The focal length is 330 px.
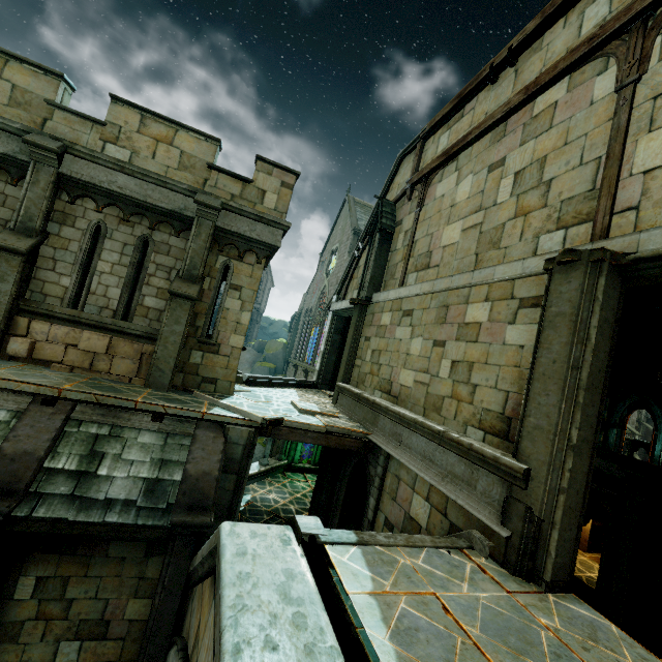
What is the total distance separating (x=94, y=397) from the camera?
6.42 metres

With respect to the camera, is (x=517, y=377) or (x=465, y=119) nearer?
(x=517, y=377)

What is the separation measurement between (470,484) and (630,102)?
6459 mm

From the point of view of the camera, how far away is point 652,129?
475 centimetres

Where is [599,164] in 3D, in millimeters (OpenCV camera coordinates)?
(4346, -2688, 5359)

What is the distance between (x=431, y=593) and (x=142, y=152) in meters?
10.3

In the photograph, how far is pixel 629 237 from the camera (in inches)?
174

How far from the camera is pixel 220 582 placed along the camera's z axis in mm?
2908

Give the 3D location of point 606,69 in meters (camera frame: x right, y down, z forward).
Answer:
(4.73, -4.48, 5.68)

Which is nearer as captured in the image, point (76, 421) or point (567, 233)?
point (567, 233)

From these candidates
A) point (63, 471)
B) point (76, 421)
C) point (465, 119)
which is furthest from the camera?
point (465, 119)

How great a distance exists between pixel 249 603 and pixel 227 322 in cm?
709

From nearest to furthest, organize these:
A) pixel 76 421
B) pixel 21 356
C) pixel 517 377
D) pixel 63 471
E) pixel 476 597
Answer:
1. pixel 476 597
2. pixel 517 377
3. pixel 63 471
4. pixel 76 421
5. pixel 21 356

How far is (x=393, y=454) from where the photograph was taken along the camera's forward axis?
7160 mm

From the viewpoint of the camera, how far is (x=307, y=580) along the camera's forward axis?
3.15 meters

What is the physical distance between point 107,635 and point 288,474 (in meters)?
10.5

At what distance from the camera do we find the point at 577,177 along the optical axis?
5.67 meters

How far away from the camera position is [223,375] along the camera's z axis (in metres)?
8.95

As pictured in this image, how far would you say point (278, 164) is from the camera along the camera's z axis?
9.15 meters

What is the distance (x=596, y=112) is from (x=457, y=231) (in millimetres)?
3339

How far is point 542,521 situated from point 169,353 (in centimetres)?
791

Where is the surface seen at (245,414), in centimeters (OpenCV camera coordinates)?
(-194, 189, 752)
